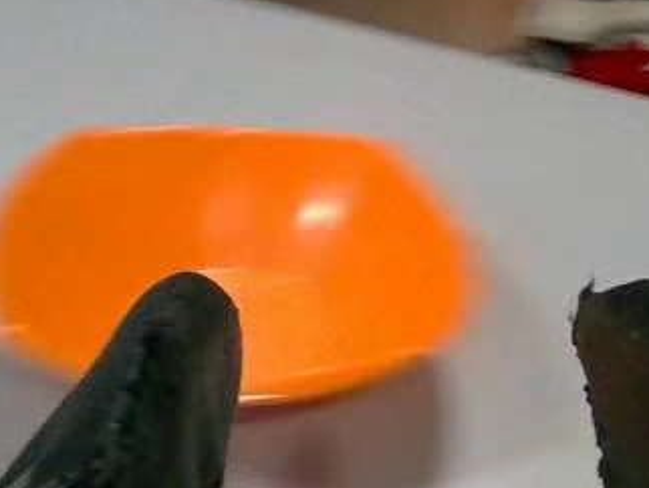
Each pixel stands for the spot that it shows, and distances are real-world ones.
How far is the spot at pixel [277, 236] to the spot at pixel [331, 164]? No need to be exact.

~0.04 m.

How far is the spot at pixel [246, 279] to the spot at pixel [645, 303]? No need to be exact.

~0.27 m.

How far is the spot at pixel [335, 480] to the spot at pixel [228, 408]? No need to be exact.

~0.19 m.

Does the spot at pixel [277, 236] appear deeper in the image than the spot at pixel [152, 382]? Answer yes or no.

Yes.

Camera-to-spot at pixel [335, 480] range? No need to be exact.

~0.27 m.

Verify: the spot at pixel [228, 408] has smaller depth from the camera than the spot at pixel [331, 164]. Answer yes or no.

Yes.

